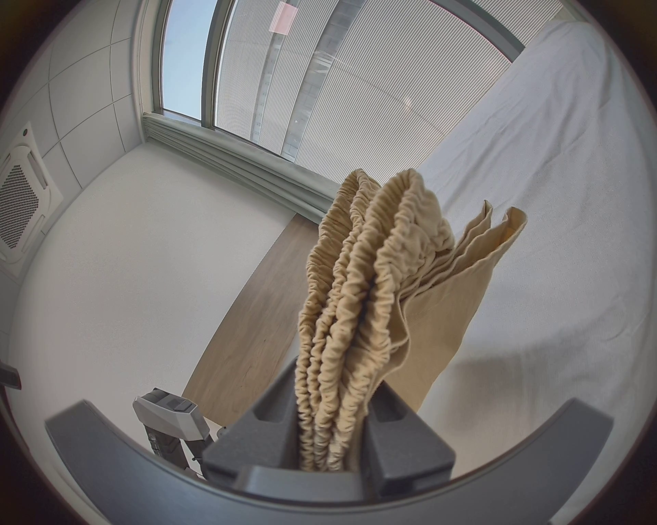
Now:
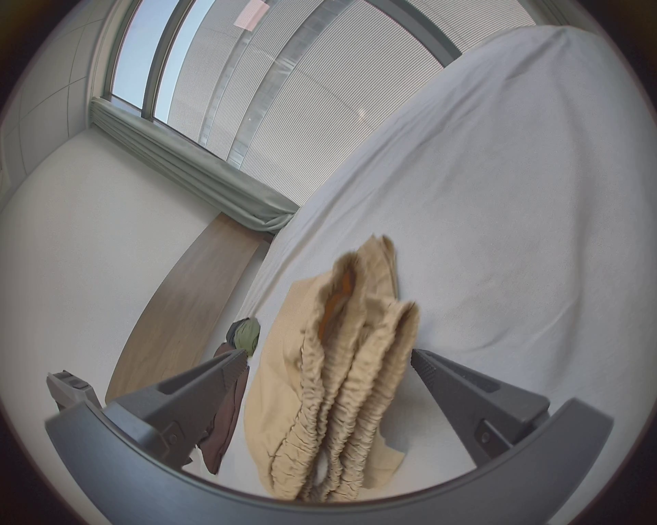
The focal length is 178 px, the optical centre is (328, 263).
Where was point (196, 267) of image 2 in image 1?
[279, 268]
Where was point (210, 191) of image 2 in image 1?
[285, 194]
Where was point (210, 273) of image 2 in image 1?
[293, 273]
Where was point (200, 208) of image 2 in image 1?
[275, 211]
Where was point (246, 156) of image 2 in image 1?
[319, 157]
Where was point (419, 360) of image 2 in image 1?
on the gripper
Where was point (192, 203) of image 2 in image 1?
[266, 206]
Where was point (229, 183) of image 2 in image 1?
[305, 185]
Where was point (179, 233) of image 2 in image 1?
[257, 236]
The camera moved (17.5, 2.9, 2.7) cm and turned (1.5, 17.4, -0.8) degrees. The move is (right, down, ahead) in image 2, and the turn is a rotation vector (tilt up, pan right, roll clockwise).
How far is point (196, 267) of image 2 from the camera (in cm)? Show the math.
In image 1: (279, 268)
Lens distortion: too large to triangulate
Depth ≈ 93.5 cm
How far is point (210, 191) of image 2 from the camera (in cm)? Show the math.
In image 1: (285, 194)
Lens distortion: too large to triangulate
Depth ≈ 106.4 cm
